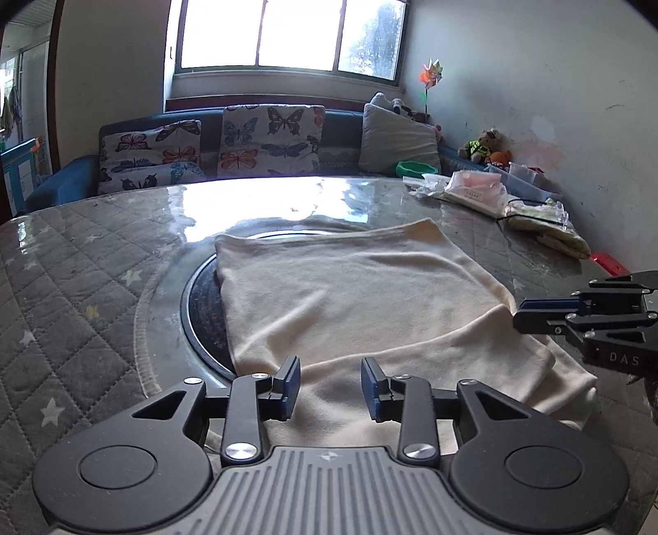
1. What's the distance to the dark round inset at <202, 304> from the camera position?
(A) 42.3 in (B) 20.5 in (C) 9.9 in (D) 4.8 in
(C)
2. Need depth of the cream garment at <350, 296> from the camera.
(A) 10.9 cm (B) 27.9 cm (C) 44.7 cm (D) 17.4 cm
(B)
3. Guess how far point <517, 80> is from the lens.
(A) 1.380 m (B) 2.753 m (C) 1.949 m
(A)
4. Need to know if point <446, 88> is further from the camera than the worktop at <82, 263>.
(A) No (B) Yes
(B)
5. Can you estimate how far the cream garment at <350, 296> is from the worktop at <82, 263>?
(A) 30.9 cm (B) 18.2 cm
(A)
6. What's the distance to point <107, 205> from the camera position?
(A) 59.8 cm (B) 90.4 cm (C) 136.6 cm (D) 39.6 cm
(D)
